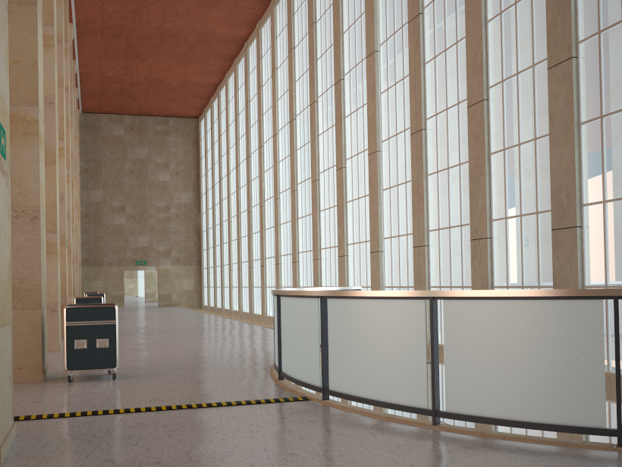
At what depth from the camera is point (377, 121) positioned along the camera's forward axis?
78.1ft

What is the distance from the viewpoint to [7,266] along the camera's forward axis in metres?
8.15

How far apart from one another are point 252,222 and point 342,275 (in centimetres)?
1640

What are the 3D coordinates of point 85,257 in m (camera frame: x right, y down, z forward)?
(-19.93, 2.14, 58.61)

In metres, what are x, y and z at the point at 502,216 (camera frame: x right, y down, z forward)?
(4.72, -0.42, 16.78)

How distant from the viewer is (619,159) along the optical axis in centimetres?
1318

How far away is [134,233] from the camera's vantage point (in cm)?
6009

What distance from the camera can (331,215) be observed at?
28.6m

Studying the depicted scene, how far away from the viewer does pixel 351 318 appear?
999cm

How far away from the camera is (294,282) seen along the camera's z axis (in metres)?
33.1

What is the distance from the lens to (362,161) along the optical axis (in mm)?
25366

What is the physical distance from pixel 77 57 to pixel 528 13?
36251mm

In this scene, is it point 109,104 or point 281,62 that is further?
point 109,104

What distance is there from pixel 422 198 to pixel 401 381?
12.0 meters

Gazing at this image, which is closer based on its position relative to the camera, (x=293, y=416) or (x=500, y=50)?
(x=293, y=416)

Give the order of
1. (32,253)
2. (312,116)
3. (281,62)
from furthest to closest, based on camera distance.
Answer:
(281,62) → (312,116) → (32,253)

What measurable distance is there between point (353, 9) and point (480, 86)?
34.1 feet

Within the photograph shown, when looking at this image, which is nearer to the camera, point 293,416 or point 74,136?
point 293,416

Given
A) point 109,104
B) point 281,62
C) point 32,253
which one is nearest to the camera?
point 32,253

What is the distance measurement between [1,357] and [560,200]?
11.5m

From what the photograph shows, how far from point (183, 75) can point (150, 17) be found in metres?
10.9

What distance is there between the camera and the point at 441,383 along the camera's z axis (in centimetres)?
1953

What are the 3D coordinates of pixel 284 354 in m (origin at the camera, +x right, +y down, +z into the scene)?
(-0.49, 2.26, 12.48)
